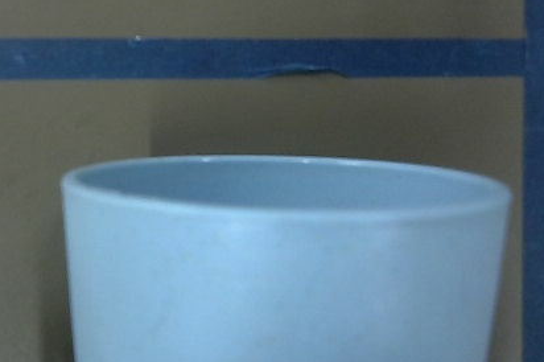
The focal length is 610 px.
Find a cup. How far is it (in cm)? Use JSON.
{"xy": [284, 315], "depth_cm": 8.9}
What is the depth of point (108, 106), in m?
0.15
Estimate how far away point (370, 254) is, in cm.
9.1
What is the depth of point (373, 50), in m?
0.16
